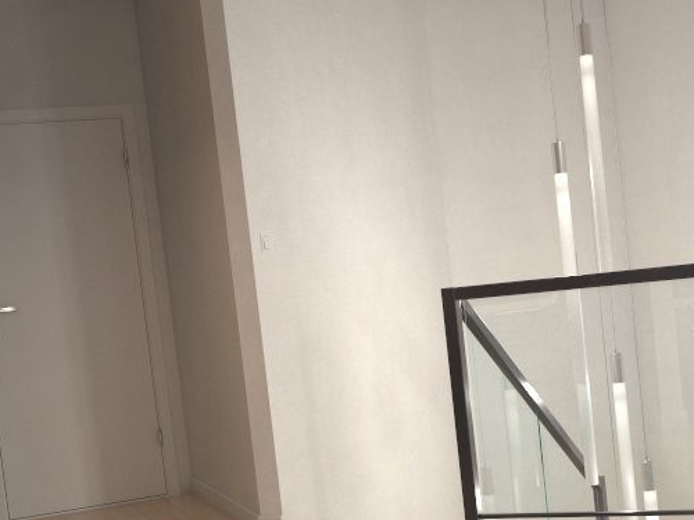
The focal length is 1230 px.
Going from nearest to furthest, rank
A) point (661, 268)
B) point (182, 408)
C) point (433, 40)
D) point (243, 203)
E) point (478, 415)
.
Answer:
point (661, 268) < point (478, 415) < point (243, 203) < point (182, 408) < point (433, 40)

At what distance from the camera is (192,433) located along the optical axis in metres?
6.58

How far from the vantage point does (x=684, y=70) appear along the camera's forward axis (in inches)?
274

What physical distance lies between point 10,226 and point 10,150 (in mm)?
395

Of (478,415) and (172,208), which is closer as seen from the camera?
(478,415)

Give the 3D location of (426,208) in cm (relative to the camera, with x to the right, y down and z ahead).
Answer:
(46, -29, 707)

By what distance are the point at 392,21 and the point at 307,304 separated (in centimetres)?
199

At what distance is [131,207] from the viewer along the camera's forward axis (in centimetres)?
672

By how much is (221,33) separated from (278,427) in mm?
1689

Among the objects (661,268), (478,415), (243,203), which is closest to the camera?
(661,268)

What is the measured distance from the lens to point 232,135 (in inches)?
209

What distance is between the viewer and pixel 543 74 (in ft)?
24.8

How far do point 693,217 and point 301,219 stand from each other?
2.54 meters

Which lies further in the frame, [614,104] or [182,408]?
[614,104]

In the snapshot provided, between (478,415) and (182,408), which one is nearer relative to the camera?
(478,415)

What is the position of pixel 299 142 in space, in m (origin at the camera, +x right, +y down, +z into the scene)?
(-0.22, -0.54, 5.77)

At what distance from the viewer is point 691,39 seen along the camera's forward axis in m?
6.89

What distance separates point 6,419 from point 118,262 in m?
1.01

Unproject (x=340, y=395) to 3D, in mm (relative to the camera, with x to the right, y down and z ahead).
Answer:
(-30, 651, 5866)

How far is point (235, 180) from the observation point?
209 inches

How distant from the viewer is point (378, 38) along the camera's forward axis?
6700 mm

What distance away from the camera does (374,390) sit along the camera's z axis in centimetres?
620

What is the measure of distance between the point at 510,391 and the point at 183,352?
8.03 ft
